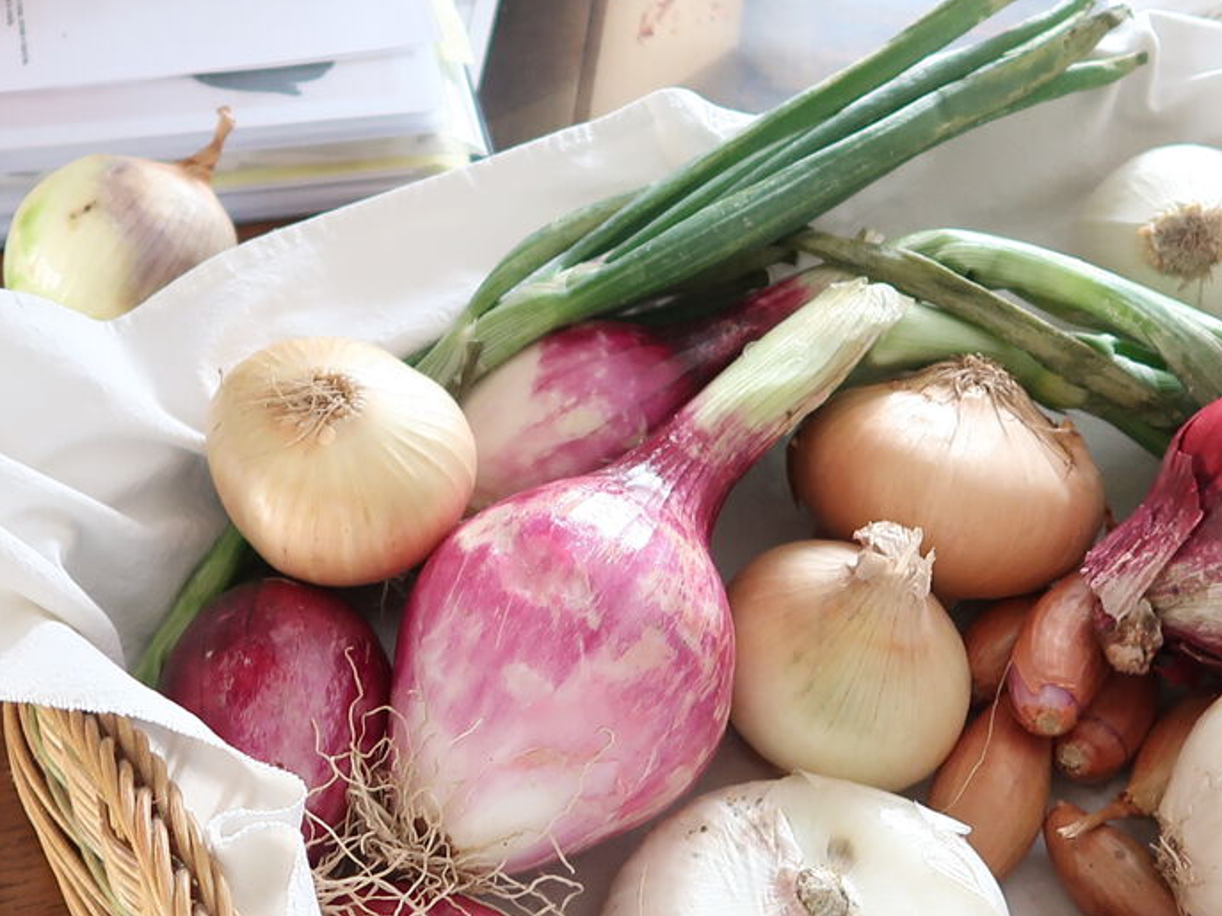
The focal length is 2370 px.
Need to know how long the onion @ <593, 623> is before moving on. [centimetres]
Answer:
12.6
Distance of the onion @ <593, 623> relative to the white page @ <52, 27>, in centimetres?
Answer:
24.1
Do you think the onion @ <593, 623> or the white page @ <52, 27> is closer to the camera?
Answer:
onion
